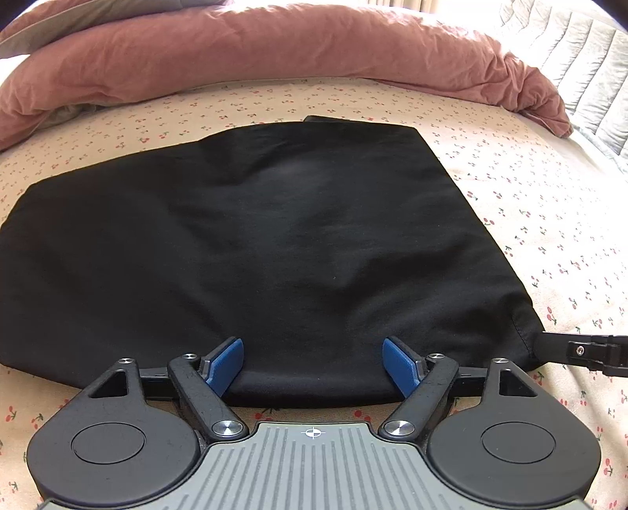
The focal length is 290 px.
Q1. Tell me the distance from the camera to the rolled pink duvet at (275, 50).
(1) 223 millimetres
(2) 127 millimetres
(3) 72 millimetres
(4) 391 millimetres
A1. 4

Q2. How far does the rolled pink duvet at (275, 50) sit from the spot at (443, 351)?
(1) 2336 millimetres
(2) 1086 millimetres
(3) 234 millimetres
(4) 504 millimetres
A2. 4

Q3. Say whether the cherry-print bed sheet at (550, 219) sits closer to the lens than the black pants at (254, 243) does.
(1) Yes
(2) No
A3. 2

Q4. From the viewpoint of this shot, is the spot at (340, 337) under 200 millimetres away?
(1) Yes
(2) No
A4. 1

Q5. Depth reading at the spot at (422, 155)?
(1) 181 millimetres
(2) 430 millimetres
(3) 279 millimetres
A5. 3

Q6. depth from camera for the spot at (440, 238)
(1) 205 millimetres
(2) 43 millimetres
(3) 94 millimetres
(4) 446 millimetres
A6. 1

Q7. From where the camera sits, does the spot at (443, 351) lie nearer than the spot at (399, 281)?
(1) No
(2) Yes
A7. 2

